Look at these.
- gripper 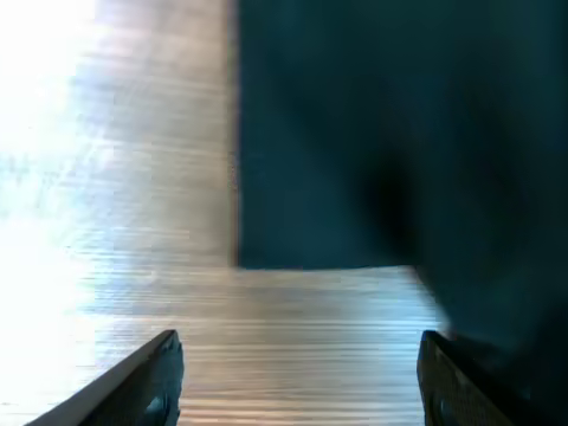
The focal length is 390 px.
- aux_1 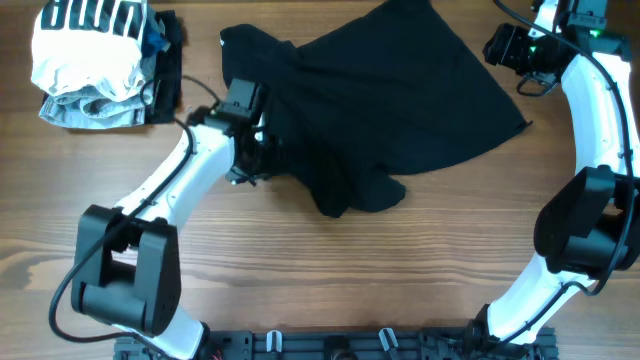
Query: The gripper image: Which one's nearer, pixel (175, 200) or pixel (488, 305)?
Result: Pixel (175, 200) is nearer the lens.
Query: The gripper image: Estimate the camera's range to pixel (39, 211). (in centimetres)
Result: I'd estimate 13.2 cm.
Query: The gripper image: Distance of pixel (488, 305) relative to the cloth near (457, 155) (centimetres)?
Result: Estimated: 7.6 cm.
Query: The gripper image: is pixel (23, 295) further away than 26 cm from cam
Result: Nope
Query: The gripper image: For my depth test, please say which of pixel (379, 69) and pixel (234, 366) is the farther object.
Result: That would be pixel (234, 366).
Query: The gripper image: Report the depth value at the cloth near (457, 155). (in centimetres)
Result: It's roughly 14.7 cm from the lens.
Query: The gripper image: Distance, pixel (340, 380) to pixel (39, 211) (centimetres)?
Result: Roughly 14.1 cm in a straight line.
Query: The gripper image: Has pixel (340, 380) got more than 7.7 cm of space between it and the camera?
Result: Yep
